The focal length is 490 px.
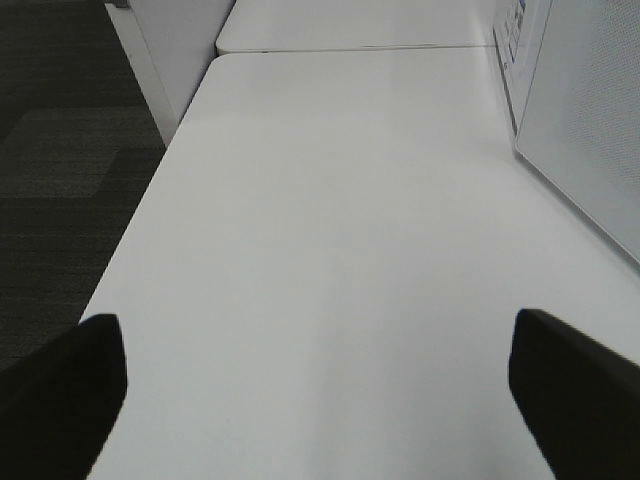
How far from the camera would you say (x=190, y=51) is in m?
0.604

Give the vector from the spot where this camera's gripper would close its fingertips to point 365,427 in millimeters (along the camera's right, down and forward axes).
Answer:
(31, 102, 197)

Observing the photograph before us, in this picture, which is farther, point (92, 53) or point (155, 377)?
point (92, 53)

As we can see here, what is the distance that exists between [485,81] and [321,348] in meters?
0.370

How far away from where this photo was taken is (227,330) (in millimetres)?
375

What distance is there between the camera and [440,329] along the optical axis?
1.176 ft

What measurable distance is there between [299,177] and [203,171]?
0.101 metres

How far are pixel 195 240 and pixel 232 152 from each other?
12.1 centimetres

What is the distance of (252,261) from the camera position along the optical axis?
41.8cm

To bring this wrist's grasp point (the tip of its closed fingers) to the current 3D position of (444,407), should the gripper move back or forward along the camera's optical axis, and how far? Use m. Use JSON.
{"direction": "forward", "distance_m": 0.200}

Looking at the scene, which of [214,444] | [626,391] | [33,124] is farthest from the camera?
[33,124]

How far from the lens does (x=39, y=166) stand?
184.7 cm

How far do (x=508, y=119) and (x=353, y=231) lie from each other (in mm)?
218

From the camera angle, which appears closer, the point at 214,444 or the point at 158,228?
the point at 214,444

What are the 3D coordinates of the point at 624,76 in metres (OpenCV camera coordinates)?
(0.213, -0.099, 0.346)

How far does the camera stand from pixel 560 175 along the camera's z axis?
17.19 inches

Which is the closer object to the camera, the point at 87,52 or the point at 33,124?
the point at 33,124

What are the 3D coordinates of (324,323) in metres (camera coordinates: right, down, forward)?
(0.005, 0.079, 0.371)

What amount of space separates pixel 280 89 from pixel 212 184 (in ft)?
0.554

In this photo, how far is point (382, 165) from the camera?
1.584 feet

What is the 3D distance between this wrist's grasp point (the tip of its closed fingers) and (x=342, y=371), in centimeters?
23.6

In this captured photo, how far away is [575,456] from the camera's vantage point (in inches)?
3.80

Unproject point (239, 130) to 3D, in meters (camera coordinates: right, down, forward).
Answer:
(-0.086, -0.097, 0.544)

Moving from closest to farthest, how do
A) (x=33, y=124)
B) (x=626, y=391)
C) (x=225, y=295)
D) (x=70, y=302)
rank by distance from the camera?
(x=626, y=391) → (x=225, y=295) → (x=70, y=302) → (x=33, y=124)

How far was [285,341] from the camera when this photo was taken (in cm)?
36.4

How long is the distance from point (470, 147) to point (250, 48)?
1.108ft

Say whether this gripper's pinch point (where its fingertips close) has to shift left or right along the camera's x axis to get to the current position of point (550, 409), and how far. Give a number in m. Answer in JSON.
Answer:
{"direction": "right", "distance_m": 0.049}
